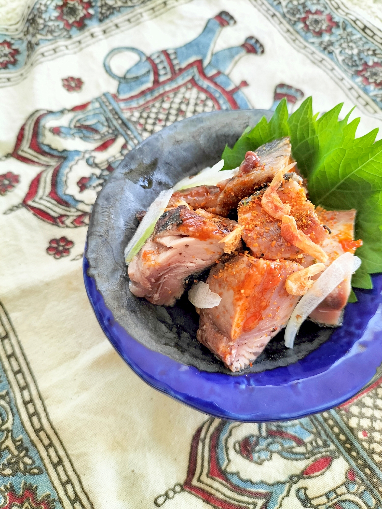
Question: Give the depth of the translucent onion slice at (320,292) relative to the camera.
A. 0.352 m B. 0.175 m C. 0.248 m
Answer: B.

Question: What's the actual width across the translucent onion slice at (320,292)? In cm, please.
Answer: 0.7 cm.

